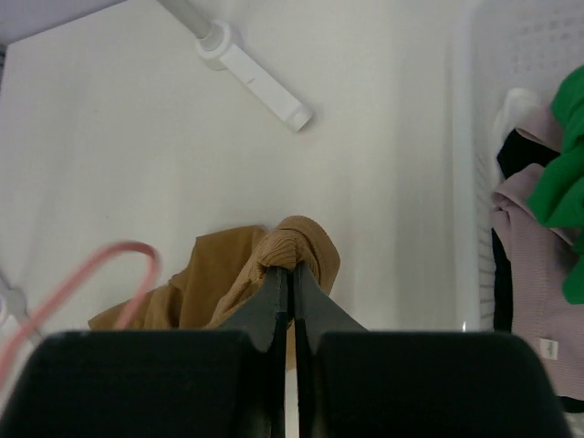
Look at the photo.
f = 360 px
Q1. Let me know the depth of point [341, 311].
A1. ~0.093 m.

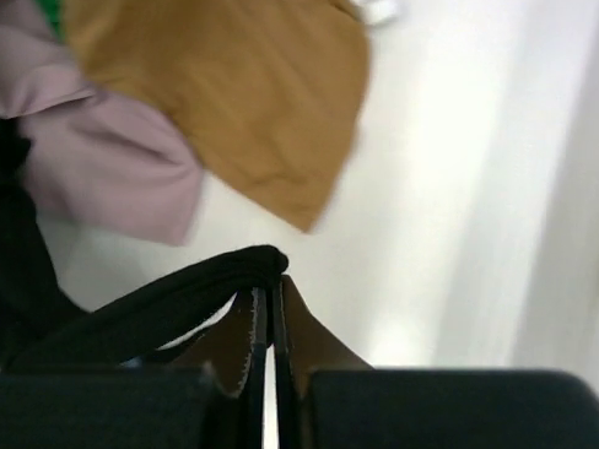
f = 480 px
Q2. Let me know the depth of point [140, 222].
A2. ~0.344 m.

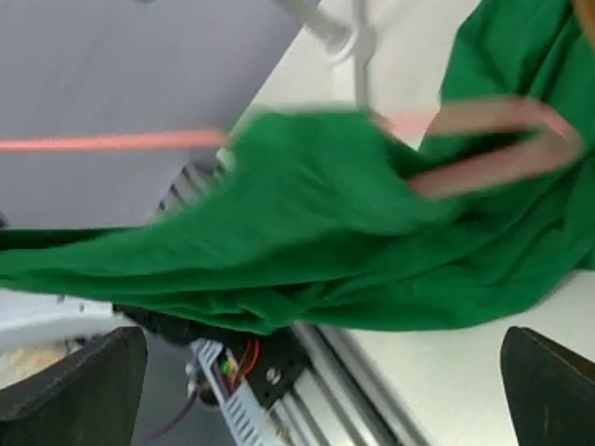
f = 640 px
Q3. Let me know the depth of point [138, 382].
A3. ~0.144 m.

